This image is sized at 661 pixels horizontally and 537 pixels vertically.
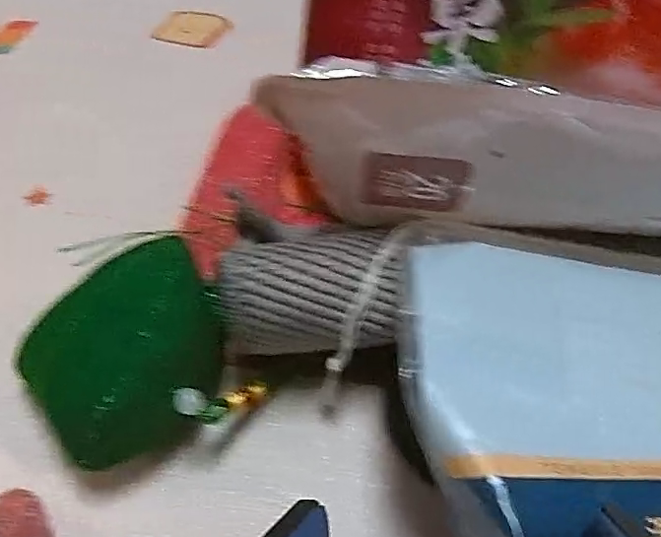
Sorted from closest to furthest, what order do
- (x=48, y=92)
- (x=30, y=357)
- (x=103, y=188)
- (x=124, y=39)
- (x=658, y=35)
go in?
1. (x=30, y=357)
2. (x=658, y=35)
3. (x=103, y=188)
4. (x=48, y=92)
5. (x=124, y=39)

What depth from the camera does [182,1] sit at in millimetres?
440

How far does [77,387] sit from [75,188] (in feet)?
0.43

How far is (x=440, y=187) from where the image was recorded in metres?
0.21

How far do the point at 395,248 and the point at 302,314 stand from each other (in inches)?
1.32

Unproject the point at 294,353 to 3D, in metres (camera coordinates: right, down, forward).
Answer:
(-0.012, 0.026, 0.229)

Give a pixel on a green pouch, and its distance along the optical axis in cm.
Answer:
[117,360], 19.8 cm

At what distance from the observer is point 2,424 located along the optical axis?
0.22 meters

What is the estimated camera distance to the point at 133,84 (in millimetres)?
367

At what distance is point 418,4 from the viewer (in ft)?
0.86

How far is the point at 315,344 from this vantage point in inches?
8.84

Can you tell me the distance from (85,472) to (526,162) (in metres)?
0.16

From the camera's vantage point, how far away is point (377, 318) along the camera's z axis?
219mm

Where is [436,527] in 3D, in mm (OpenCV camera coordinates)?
(31, 78, 211)

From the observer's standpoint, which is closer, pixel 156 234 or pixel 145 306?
pixel 145 306

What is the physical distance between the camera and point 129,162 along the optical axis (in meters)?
0.32

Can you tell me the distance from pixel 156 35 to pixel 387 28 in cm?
18.8

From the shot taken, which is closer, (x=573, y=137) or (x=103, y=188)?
(x=573, y=137)
